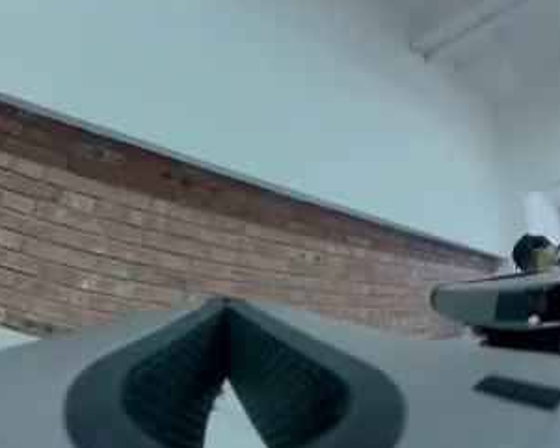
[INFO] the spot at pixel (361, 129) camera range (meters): 1.315
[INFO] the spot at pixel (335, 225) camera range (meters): 1.371
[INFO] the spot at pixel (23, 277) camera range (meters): 0.653
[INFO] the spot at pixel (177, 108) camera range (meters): 0.804
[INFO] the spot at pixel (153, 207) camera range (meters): 0.896
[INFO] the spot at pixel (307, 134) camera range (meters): 1.111
